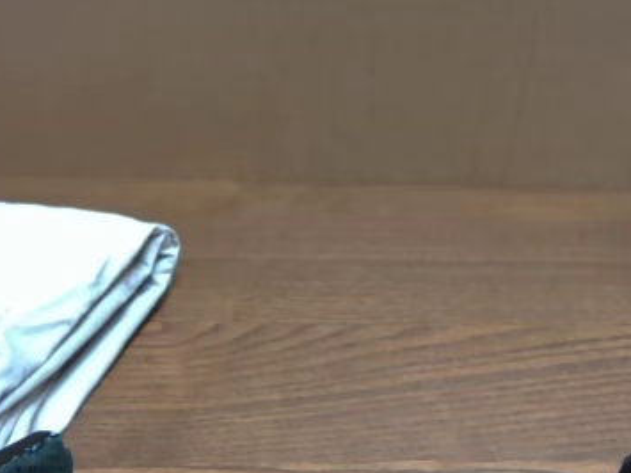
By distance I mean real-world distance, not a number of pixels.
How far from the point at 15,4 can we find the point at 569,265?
0.534m

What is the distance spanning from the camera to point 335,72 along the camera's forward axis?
1.838 ft

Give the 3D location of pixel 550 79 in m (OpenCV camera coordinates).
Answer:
(0.232, -0.155, 0.562)

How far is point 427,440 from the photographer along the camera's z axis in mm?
306

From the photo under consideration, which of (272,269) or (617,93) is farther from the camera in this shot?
(617,93)

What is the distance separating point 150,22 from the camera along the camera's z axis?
53.9 cm

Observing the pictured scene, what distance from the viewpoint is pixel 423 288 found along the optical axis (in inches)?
17.20

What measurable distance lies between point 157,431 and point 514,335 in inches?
9.39

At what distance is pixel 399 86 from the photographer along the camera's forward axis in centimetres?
56.7

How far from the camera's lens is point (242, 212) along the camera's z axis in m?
0.546

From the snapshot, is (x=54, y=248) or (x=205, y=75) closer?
(x=54, y=248)

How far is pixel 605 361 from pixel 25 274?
0.368 metres

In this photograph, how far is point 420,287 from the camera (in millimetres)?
439

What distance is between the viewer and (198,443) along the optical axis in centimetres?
30.3

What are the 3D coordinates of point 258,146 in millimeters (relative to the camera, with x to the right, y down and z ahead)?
(-57, -91, 599)

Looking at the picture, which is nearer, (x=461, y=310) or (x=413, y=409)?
(x=413, y=409)

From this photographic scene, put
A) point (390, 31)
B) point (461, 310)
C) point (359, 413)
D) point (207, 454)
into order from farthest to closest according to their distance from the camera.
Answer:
point (390, 31), point (461, 310), point (359, 413), point (207, 454)

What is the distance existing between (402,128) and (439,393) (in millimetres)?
323

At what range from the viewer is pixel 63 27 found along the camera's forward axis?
0.541m

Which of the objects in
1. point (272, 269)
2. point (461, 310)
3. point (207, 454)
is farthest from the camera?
point (272, 269)

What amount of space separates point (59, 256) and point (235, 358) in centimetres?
12.5

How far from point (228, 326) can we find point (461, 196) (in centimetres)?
30.6

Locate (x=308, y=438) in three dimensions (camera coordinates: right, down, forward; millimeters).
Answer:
(-4, 109, 307)
